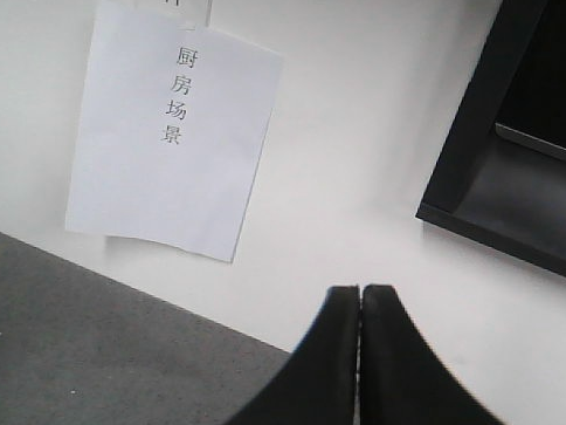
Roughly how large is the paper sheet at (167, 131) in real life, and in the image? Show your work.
True size ~ 20.7 cm
Endpoints: (81, 114), (260, 149)
Size in pixels = sqrt((260 - 81)**2 + (149 - 114)**2) = 182 px
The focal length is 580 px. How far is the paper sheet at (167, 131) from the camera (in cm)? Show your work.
Distance = focal length * true size / size in pixels = 580 * 20.7 / 182 = 66.0 cm
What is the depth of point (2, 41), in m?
0.731
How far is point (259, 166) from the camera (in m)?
0.720
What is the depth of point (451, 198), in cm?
57.8
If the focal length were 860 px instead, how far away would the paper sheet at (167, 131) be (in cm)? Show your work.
Distance = focal length * true size / size in pixels = 860 * 20.7 / 182 = 97.8 cm
